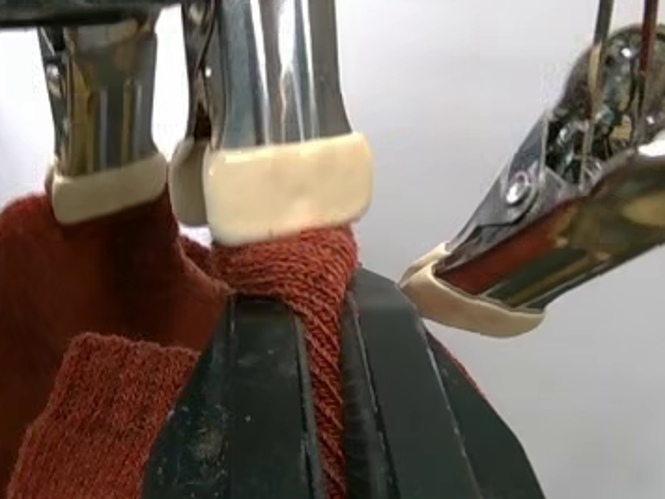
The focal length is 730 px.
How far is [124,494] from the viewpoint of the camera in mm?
88

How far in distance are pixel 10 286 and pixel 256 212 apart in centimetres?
7.2

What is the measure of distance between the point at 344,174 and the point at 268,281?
0.017 metres

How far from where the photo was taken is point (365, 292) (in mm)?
82

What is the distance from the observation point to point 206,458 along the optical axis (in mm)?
66

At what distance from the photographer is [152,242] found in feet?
0.492

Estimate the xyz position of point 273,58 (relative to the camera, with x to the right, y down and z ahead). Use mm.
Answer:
(-7, -22, 83)

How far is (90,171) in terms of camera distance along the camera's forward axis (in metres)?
0.140

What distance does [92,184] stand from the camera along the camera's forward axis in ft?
0.463

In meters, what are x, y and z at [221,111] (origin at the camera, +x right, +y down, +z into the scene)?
(-0.013, -0.017, 0.086)

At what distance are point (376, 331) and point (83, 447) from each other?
1.65 inches

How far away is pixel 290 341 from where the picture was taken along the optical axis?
0.075 meters

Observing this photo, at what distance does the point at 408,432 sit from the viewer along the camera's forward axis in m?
0.068

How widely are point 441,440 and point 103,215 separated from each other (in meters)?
0.098

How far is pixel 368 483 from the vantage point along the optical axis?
67 millimetres

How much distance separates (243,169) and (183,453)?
3.4 centimetres

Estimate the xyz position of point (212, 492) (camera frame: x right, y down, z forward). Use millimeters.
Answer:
(-10, 21, 64)
